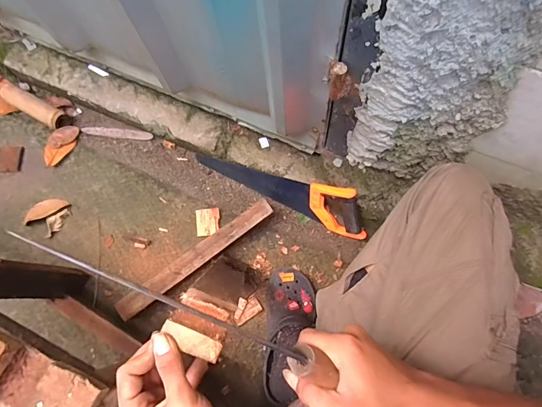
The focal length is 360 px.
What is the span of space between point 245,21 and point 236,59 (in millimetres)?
100

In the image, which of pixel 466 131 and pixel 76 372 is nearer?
pixel 76 372

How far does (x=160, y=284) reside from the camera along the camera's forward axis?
0.764 m

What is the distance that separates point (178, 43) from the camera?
631mm

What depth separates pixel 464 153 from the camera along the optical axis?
0.583m

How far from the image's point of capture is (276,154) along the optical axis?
833 millimetres

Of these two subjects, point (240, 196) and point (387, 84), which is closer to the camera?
point (387, 84)

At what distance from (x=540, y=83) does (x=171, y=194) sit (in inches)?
29.20

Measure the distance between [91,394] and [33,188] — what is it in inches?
28.36

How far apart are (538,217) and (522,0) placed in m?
0.493

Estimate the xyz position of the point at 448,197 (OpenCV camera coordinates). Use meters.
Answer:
(0.260, -0.009, 0.515)

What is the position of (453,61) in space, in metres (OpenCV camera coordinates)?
(0.215, -0.167, 0.409)

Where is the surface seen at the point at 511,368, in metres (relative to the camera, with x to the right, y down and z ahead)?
(0.294, 0.202, 0.433)

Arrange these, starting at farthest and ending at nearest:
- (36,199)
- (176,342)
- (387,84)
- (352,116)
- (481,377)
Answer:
(36,199)
(352,116)
(387,84)
(481,377)
(176,342)

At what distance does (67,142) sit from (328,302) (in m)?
0.748

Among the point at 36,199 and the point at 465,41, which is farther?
the point at 36,199

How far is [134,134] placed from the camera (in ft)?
3.092

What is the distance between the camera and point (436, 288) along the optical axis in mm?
485

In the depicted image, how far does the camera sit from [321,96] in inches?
23.59

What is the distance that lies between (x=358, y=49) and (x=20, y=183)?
0.863m

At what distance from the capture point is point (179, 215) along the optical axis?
2.842ft

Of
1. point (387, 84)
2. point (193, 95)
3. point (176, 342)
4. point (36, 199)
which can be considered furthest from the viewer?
point (36, 199)

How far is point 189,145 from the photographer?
34.94 inches
